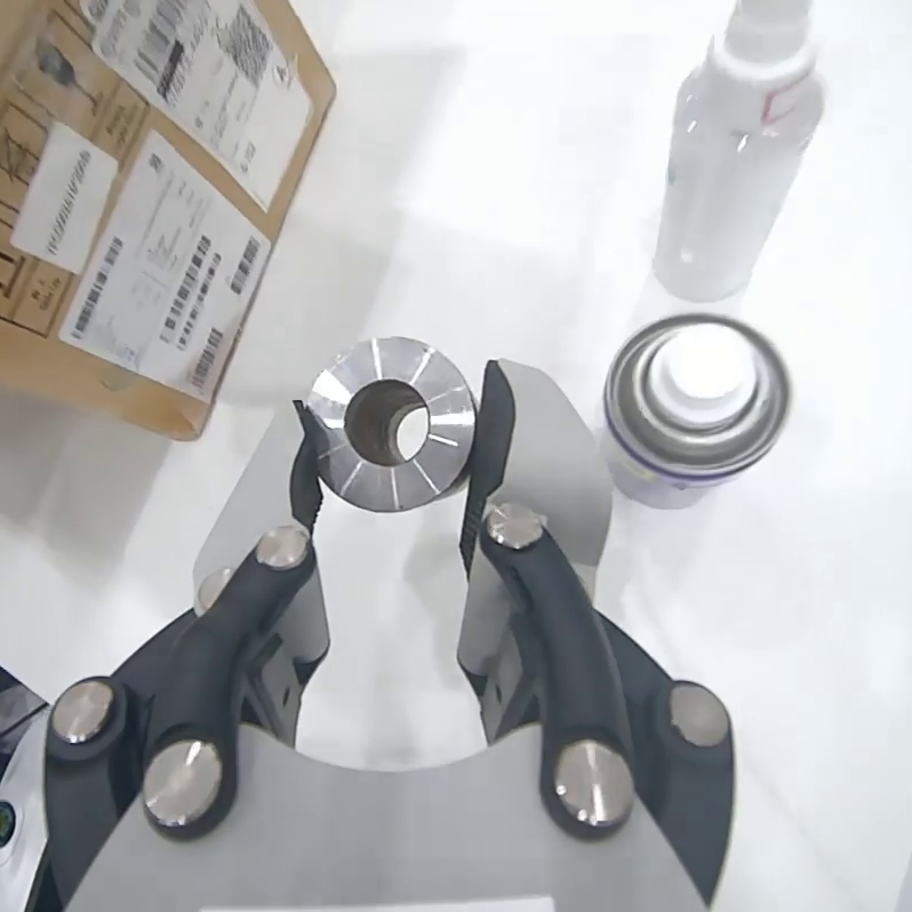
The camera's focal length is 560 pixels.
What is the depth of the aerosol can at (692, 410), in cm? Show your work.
Physical span ≈ 4.3 cm
Opposite edges: (642, 330), (733, 477)
Apparent span = √((733 − 642)² + (477 − 330)²) = 173 px
Depth = focal length × physical span / apparent span = 560 × 4.3 / 173 = 13.9 cm
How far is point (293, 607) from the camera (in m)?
0.083
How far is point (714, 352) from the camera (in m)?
0.130
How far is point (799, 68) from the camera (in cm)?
12.6
